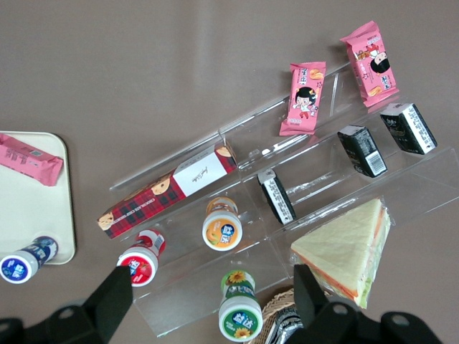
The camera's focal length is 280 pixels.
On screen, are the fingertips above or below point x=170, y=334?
Above.

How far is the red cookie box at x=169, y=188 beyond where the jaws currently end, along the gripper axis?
272 mm.

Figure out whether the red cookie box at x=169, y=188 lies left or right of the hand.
Left.

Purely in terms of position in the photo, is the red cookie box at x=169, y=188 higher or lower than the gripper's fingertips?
Higher.

